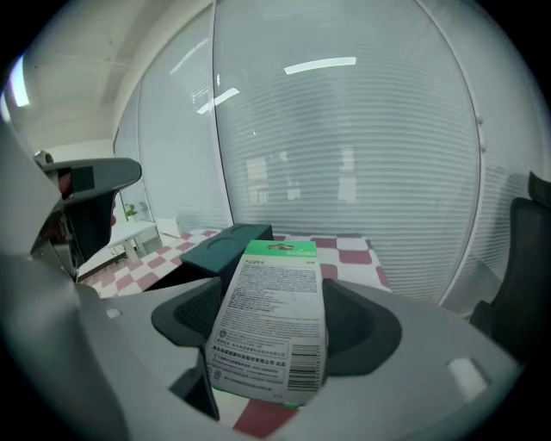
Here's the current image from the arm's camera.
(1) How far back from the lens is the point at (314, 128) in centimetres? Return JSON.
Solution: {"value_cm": 34.7}
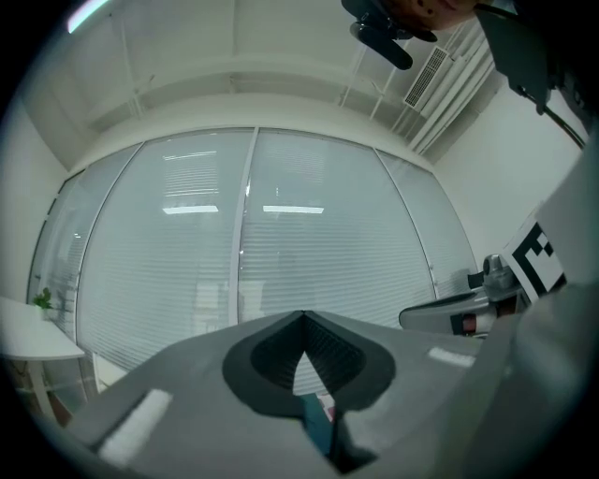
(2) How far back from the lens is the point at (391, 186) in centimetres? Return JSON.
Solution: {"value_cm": 93.3}
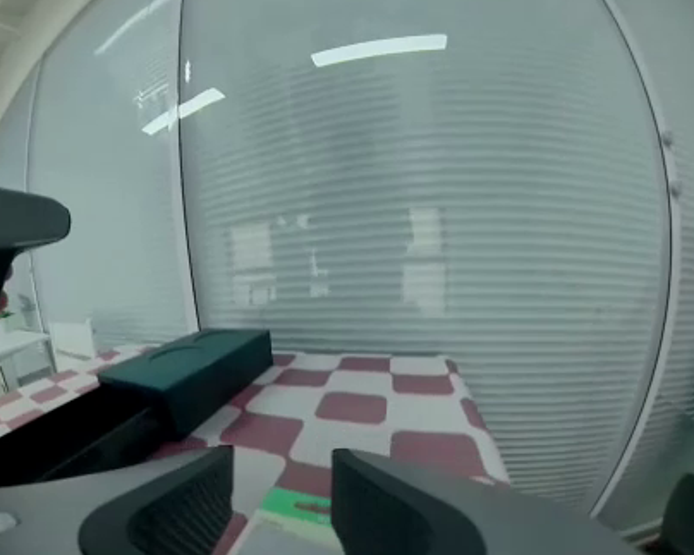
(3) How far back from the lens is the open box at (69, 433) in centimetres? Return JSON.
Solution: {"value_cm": 15.1}
